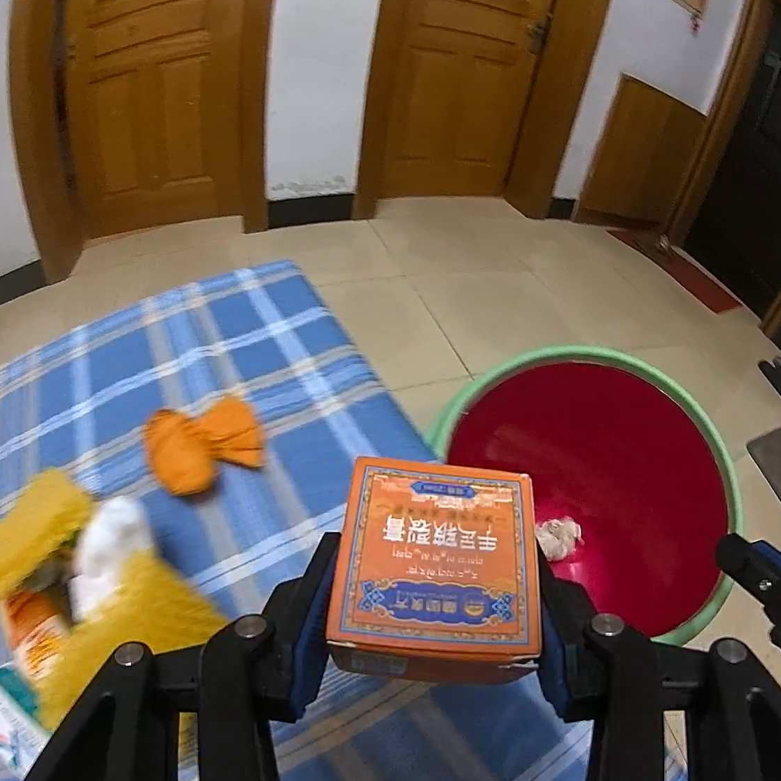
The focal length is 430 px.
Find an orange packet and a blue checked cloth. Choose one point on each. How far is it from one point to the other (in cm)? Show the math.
Orange packet: pixel (434, 584), depth ≈ 8.6 cm
Blue checked cloth: pixel (399, 777), depth ≈ 13.0 cm
Offset across the image ≈ 10.6 cm
Depth offset = 13.0 − 8.6 = 4.4 cm
Total distance = √(offset across the image² + depth offset²) = √(10.6² + 4.4²) = 11.5 cm
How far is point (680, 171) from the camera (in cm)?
188.6
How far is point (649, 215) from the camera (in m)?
2.132
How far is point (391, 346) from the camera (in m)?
1.139
